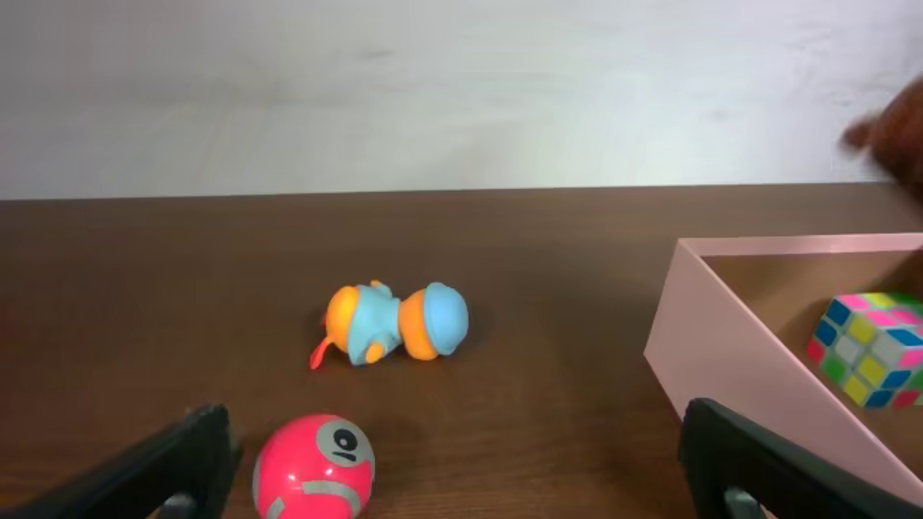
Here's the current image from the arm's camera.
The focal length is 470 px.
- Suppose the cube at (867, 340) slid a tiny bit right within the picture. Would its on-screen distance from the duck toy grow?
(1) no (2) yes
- 2
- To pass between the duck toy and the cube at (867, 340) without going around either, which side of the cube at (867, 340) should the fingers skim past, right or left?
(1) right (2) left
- 2
